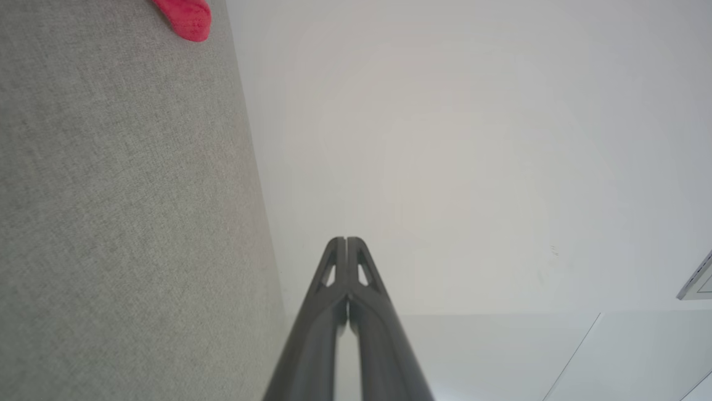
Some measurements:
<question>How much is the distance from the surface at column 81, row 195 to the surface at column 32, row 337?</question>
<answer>6.5 cm</answer>
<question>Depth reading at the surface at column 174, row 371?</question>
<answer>21.0 cm</answer>
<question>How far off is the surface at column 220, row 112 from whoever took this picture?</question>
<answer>29.2 cm</answer>
